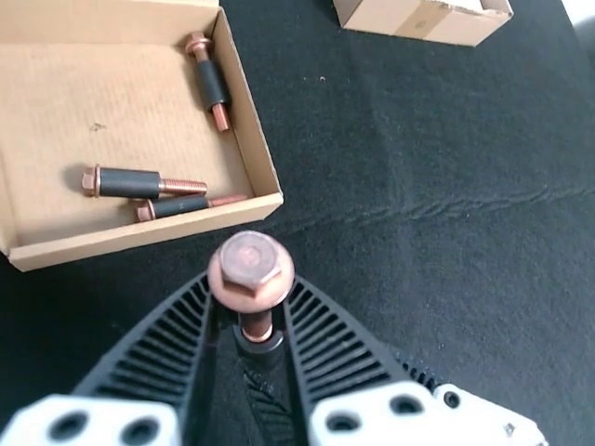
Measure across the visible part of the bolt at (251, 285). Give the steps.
Actual size: about 2.1 cm
Edge pixels: (225, 306), (290, 256)
Size in the image = sqrt((290 - 225)^2 + (306 - 256)^2) = 82 px
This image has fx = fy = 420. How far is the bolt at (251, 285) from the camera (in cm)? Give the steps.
Depth = focal length * actual size / size in the image = 420 * 2.1 / 82 = 10.8 cm
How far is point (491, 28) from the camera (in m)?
0.481
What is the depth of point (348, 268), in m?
0.309
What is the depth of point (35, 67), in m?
0.290
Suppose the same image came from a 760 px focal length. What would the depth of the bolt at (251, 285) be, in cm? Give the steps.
Depth = focal length * actual size / size in the image = 760 * 2.1 / 82 = 19.5 cm
